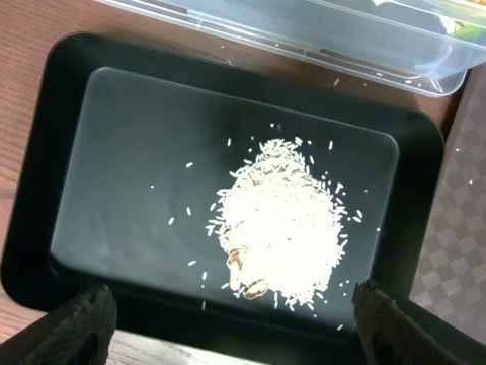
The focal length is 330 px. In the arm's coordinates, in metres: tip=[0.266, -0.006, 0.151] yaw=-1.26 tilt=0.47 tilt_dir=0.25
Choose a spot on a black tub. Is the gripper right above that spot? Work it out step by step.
Black tub: pixel (144, 110)
Where the gripper would land: (223, 229)
Gap right in the image ≈ -0.062 m
Gap up in the image ≈ 0.090 m
Image right, in the arm's axes = (cos(yaw), sin(yaw)) = (cos(-1.26), sin(-1.26)) = (0.306, -0.952)
Image up, in the arm's axes = (-sin(yaw), cos(yaw)) = (0.952, 0.306)
Move = gap right · image right + gap up · image up = -0.062 · (0.306, -0.952) + 0.090 · (0.952, 0.306) = (0.067, 0.087) m
New position = tip + move = (0.266, -0.006) + (0.067, 0.087) = (0.333, 0.081) m
Distance to move = √(0.067² + 0.087²) = 0.110 m
Lined up (within 0.02 m)? 0.110 ≥ 0.02, so no
